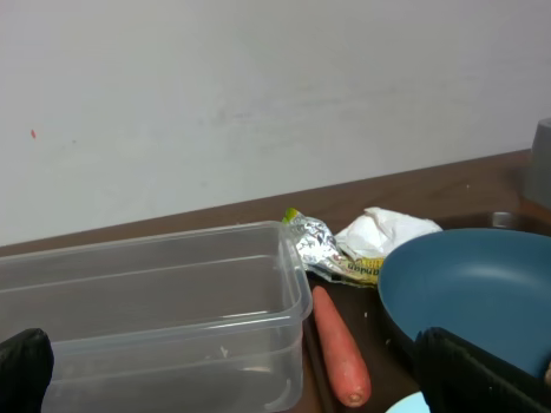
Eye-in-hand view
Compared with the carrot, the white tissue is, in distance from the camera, farther.
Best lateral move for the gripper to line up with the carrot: right.
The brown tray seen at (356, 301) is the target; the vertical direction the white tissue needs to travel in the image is down.
